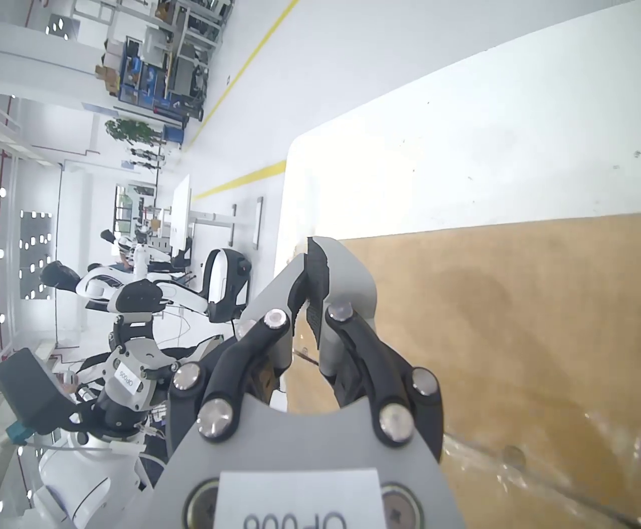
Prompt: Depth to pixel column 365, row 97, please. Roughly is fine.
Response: 1.24 meters

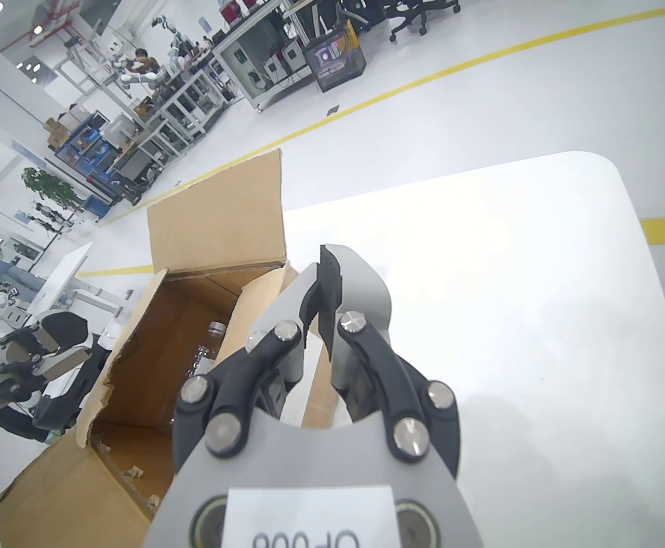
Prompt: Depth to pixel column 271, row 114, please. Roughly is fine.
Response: 3.10 meters

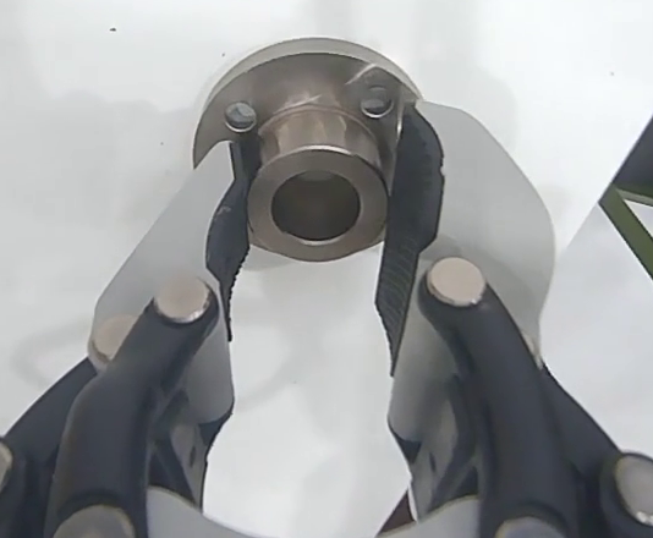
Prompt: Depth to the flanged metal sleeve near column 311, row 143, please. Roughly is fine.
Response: 0.11 meters

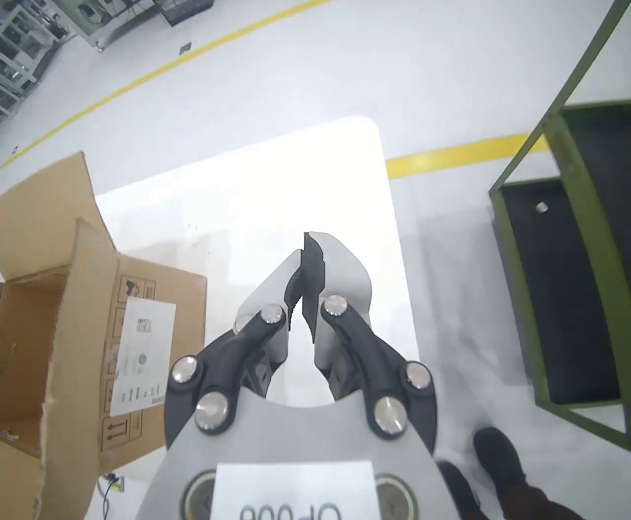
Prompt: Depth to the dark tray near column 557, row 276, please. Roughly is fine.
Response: 0.64 meters

